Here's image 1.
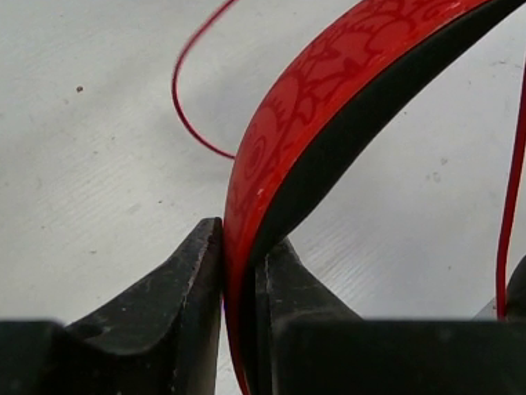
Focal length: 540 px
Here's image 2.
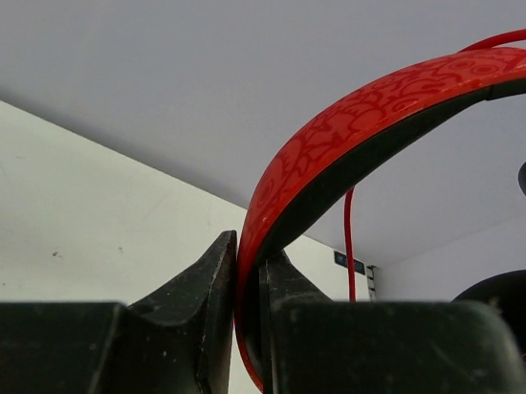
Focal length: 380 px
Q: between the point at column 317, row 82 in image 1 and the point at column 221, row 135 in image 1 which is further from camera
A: The point at column 221, row 135 in image 1.
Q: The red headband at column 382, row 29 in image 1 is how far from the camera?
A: About 0.097 m.
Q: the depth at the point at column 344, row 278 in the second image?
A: About 0.865 m.
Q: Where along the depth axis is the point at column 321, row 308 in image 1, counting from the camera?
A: About 0.085 m.
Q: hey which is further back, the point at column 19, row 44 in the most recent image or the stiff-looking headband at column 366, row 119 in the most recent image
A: The point at column 19, row 44 in the most recent image.
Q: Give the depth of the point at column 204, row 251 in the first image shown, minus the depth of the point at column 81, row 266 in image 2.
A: -0.415 m.
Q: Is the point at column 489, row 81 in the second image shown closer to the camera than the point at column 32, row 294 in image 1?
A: Yep.
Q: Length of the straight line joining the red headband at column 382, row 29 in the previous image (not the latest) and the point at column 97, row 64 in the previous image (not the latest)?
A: About 0.297 m.
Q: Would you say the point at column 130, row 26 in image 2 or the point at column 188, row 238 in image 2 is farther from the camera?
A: The point at column 188, row 238 in image 2.
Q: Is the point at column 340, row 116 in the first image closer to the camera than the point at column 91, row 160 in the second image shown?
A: Yep.
